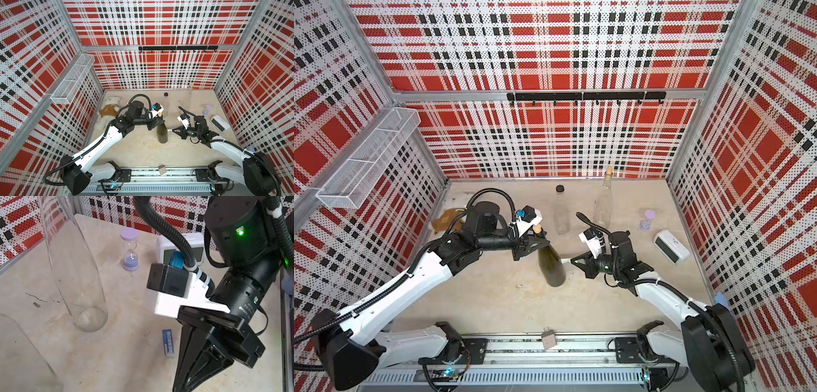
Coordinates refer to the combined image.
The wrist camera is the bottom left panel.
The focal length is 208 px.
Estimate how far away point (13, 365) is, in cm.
24.3
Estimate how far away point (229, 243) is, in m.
0.209
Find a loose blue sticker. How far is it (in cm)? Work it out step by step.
Location: (168, 342)
Edge pixels: (165, 329), (170, 357)
Span in the image = sqrt((170 - 165)^2 + (357 - 329)^2) = 28 px
Real span: about 5.8 cm
Depth = focal length * real span / span in the image = 208 * 5.8 / 28 = 43.1 cm
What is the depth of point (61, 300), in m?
0.496
